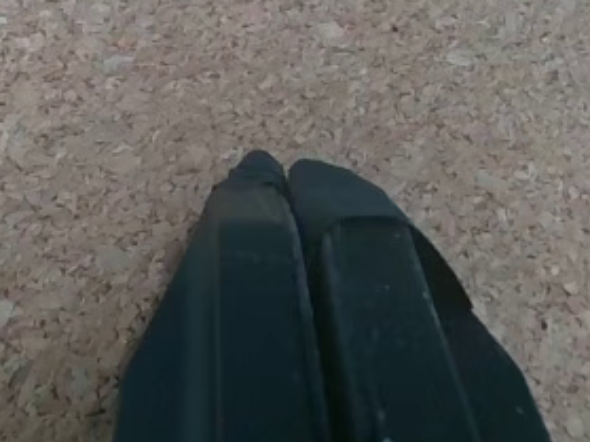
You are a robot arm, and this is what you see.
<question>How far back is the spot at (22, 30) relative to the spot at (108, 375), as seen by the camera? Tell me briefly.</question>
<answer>2.1 centimetres more distance.</answer>
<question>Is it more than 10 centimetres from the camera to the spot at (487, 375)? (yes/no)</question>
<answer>No</answer>
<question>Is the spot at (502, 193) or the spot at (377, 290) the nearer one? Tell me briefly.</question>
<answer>The spot at (377, 290) is the nearer one.</answer>
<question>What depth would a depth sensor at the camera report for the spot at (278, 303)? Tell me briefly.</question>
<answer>It's 6.8 centimetres away.</answer>
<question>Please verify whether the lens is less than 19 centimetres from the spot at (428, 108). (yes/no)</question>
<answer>Yes</answer>
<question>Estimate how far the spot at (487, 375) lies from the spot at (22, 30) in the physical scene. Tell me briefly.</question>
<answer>Looks like 8.1 centimetres.</answer>
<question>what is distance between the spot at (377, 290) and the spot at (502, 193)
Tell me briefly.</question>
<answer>Around 4.8 centimetres.</answer>
